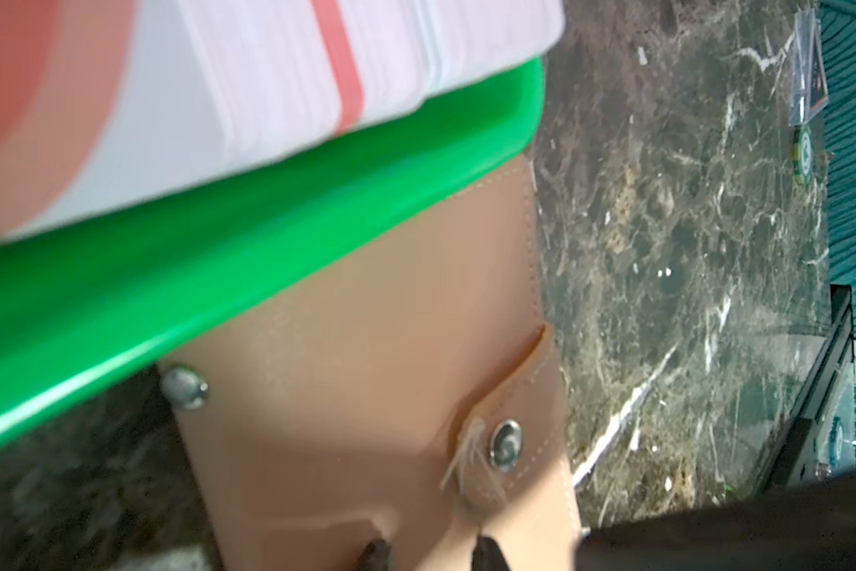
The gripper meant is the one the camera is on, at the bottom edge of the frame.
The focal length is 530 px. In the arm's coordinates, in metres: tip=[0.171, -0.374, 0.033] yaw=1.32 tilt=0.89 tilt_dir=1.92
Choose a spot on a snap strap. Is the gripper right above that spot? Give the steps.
Snap strap: at (505, 444)
Where the gripper would land: (419, 562)
Error right in the image ≈ 0.019 m
Error up in the image ≈ 0.017 m
Image right, in the arm's axes = (cos(yaw), sin(yaw)) = (cos(1.32), sin(1.32)) = (0.248, 0.969)
Image up, in the arm's axes = (-sin(yaw), cos(yaw)) = (-0.969, 0.248)
Move = error right · image right + error up · image up = 0.019 · (0.248, 0.969) + 0.017 · (-0.969, 0.248) = (-0.012, 0.023) m
New position = tip + move = (0.171, -0.374) + (-0.012, 0.023) = (0.159, -0.351) m
Length of the move = √((-0.012)² + 0.023²) = 0.026 m
Lined up (within 0.02 m)? 0.026 ≥ 0.02, so no
